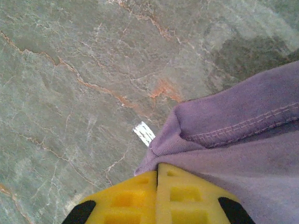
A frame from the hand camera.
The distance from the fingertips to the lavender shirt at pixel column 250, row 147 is 4.3 cm.
